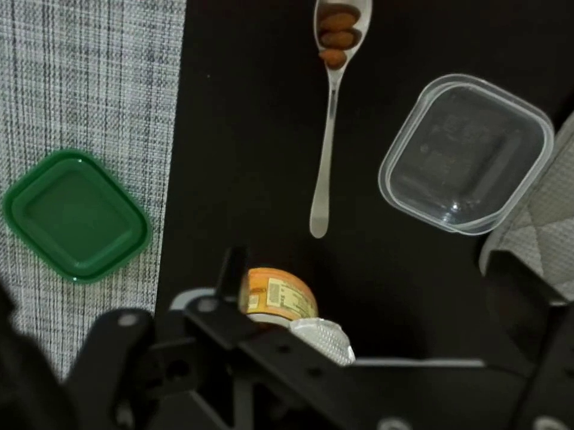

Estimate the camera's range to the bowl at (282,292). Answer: Roughly 30.9 centimeters.
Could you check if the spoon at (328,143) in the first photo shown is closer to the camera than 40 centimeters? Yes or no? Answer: Yes.
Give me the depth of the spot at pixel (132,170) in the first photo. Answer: Roughly 30.9 centimeters.
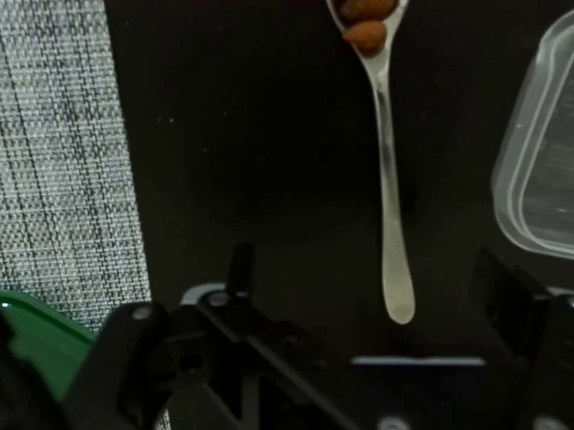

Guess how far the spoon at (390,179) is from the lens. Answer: Roughly 18.6 centimeters.
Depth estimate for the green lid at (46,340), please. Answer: Roughly 19.0 centimeters.
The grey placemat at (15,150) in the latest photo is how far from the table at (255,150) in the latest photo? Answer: Roughly 9.3 centimeters.
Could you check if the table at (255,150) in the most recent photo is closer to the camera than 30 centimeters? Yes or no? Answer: Yes.
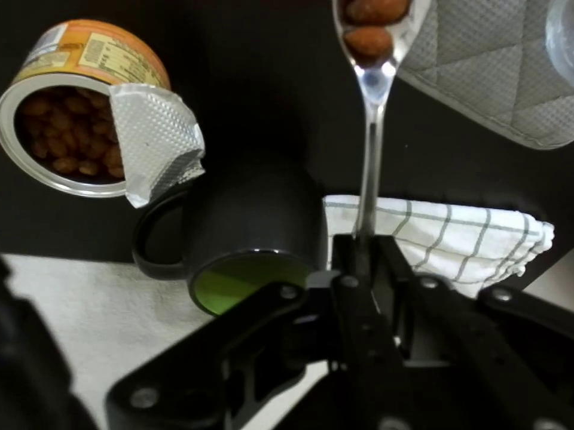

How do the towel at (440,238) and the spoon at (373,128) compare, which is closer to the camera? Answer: The spoon.
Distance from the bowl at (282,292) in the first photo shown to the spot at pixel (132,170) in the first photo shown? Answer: Roughly 13.6 centimeters.
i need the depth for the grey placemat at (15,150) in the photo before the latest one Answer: Roughly 17.0 centimeters.
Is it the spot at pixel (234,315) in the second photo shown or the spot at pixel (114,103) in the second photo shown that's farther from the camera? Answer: The spot at pixel (114,103) in the second photo shown.
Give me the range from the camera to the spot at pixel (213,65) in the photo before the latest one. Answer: Roughly 16.6 centimeters.
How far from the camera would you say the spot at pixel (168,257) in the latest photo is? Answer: Roughly 43.2 centimeters.
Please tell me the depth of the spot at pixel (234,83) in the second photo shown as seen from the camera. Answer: Roughly 16.9 centimeters.
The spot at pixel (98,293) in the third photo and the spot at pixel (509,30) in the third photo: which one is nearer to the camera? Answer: The spot at pixel (509,30) in the third photo.
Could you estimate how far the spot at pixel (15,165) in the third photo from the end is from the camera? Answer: Roughly 30.8 centimeters.
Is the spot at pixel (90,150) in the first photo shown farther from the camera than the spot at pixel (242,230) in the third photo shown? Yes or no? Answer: Yes.
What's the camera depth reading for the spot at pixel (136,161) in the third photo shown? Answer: Roughly 24.2 centimeters.
